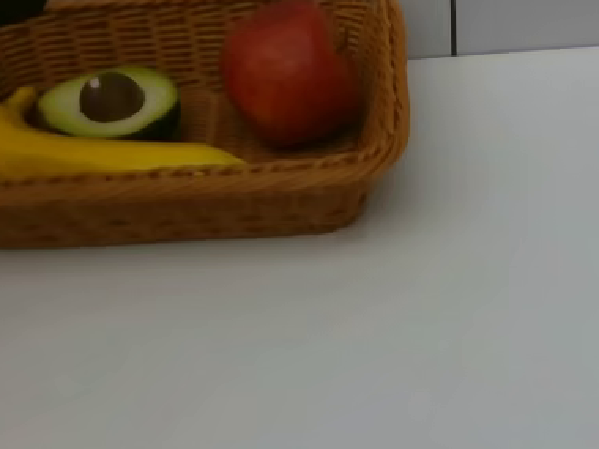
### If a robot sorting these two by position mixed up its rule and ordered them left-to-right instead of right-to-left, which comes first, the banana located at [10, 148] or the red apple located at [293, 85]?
The banana

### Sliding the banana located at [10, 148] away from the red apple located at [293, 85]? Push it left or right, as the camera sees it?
Left

